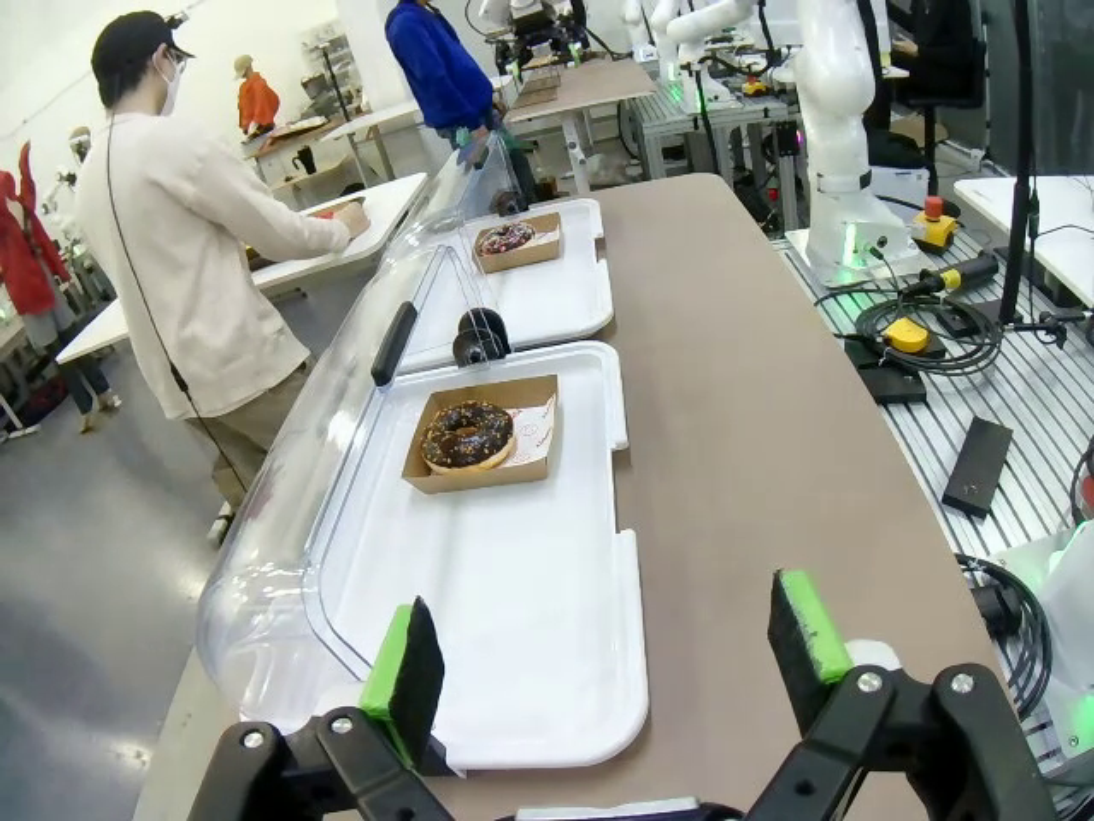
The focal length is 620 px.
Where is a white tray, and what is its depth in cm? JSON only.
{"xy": [522, 572], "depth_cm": 48.3}
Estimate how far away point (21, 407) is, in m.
3.331
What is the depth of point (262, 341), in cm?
105.3
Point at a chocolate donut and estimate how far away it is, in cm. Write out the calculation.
Location: (469, 435)
Endpoints: (423, 439), (514, 432)
Apparent span = √((514 - 423)² + (439 - 432)²) = 91 px
Real span ≈ 8.9 cm
Depth = focal length × real span / apparent span = 620 × 8.9 / 91 = 60.6 cm
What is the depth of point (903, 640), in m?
0.356
